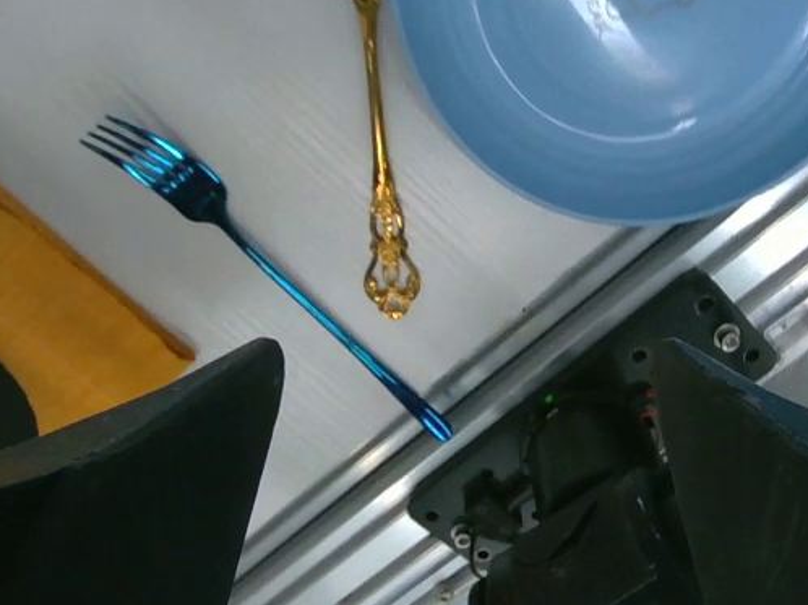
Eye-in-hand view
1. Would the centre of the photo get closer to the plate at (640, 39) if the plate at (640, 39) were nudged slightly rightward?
no
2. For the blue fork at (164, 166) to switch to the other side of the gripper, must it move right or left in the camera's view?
right
